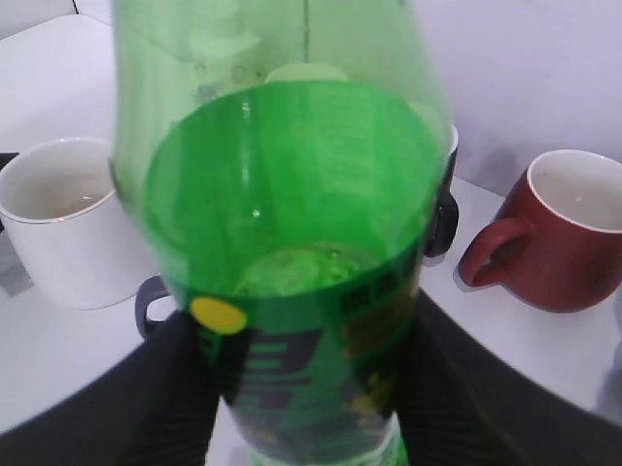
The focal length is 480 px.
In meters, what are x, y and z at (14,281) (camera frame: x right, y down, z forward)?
(-0.179, 0.039, 0.287)

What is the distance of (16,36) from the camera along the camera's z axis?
48.7 centimetres

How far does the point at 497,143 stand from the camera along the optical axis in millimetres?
335

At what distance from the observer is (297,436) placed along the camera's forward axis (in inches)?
3.99

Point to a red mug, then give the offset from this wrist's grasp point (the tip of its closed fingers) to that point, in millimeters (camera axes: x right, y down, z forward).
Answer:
[554, 228], offset (125, -19, 126)

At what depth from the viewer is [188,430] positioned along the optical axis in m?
0.08

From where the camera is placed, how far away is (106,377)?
0.255 feet

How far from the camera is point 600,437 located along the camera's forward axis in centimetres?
5.9

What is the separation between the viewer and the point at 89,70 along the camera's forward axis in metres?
0.45

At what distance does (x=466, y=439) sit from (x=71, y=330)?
0.26m

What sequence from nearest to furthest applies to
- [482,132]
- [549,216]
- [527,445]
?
1. [527,445]
2. [549,216]
3. [482,132]

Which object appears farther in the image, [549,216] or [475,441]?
[549,216]

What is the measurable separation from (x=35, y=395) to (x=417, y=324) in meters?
0.23

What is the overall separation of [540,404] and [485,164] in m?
0.30

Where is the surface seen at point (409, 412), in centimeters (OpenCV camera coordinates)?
(2.0, 4.0, 9.7)

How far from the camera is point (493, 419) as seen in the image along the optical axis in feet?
0.21

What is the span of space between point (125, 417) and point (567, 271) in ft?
0.82
